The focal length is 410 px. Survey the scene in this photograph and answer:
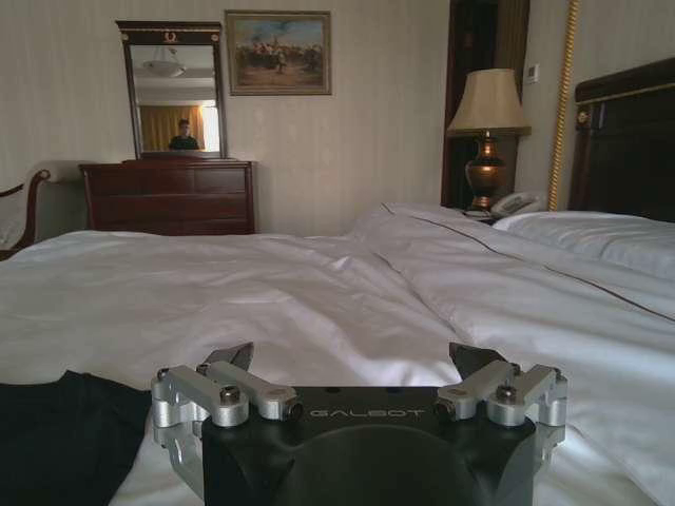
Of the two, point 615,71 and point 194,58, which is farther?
point 194,58

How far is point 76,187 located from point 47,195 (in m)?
0.288

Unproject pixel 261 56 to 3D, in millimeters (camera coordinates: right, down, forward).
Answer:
(-554, -1545, 3167)

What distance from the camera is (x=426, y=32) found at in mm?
3255

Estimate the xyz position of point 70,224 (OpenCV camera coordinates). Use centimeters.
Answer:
(-190.9, -23.6, 297.5)

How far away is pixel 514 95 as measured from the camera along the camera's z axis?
2055mm

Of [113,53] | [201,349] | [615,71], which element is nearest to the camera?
[201,349]

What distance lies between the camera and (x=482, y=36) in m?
3.119

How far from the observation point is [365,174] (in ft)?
11.361

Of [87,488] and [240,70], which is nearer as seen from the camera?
[87,488]

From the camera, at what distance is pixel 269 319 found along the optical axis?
696 mm

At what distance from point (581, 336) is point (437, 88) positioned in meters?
3.309

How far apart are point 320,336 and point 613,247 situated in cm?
92.8

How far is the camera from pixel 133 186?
285.6 centimetres

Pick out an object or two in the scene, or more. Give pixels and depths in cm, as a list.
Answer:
- shirt (62,432): 41.6 cm

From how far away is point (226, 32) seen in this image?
10.202ft

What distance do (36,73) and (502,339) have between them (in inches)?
149.85

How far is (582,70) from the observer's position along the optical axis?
5.861 ft
